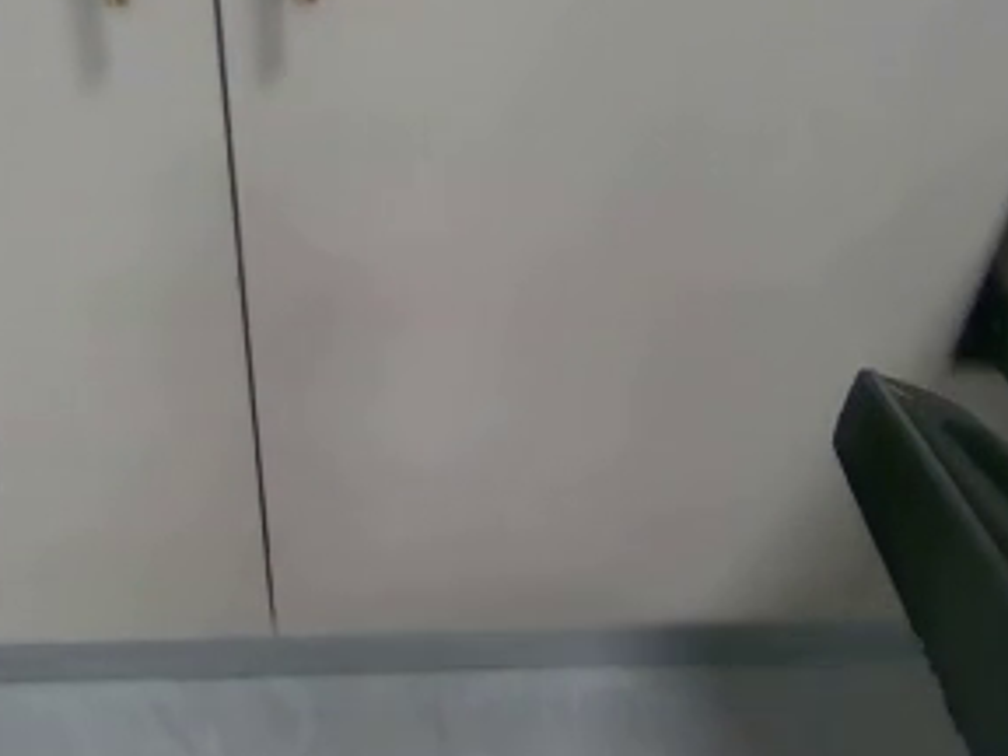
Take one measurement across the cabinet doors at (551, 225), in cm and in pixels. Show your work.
Physical size ≈ 40.4 cm
Edges: (246, 225), (999, 225)
Size in the image = 999 - 246 = 753 px
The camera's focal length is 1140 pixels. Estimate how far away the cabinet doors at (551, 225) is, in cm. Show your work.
Depth = focal length * physical size / size in the image = 1140 * 40.4 / 753 = 61.2 cm
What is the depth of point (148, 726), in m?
0.890
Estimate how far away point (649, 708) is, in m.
0.897
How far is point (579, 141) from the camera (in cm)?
56.3
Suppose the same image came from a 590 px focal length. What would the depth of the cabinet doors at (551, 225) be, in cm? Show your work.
Depth = focal length * physical size / size in the image = 590 * 40.4 / 753 = 31.7 cm
